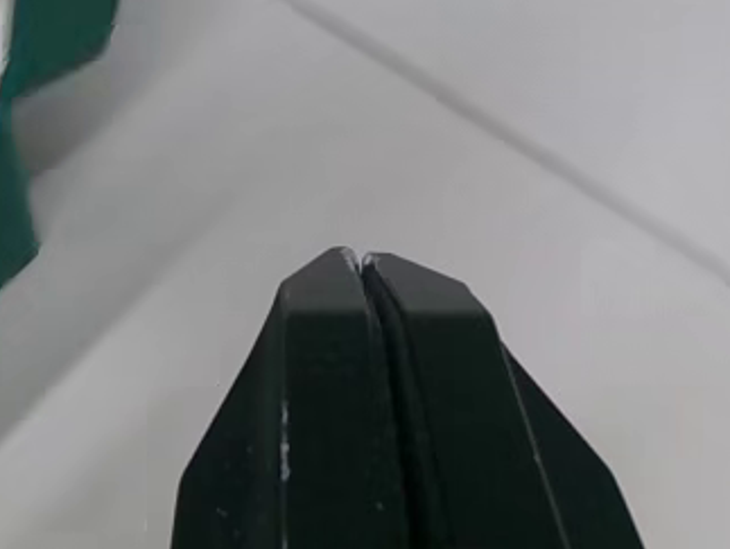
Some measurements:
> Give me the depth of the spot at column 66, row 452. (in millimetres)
187 millimetres
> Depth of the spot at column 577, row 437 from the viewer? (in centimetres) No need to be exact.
7 centimetres
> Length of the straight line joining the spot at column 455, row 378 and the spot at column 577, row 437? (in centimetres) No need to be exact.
1 centimetre
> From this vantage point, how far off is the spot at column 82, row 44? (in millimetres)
171 millimetres
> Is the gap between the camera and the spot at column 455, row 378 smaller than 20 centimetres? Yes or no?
yes
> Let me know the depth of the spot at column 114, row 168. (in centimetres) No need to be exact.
22 centimetres
